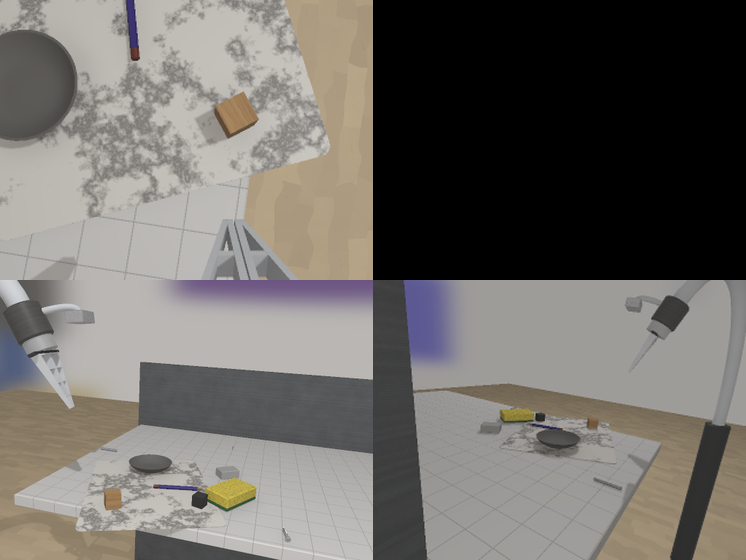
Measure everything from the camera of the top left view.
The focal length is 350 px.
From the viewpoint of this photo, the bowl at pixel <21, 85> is 15.4 in away.
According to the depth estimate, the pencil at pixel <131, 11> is 15.6 in from the camera.
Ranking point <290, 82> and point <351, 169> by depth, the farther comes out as point <351, 169>.
